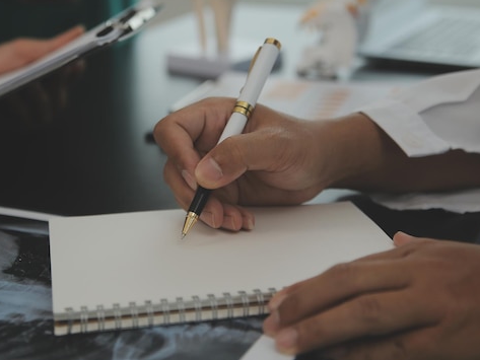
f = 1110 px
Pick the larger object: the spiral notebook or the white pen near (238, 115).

spiral notebook

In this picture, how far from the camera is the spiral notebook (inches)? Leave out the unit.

26.3

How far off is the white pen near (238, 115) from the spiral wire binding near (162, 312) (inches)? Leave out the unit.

6.6

